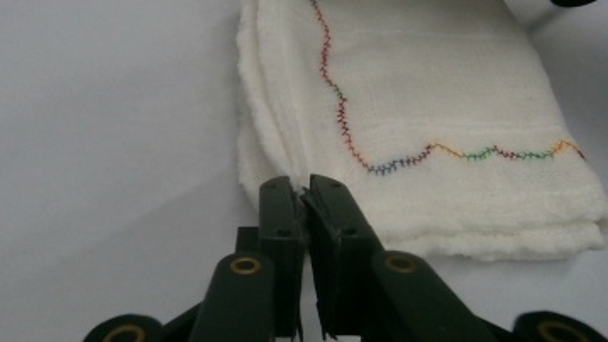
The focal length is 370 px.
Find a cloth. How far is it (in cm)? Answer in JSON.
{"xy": [398, 102], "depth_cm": 12.3}
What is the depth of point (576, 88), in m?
0.19
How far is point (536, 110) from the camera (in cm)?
13.7
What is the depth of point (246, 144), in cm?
12.0
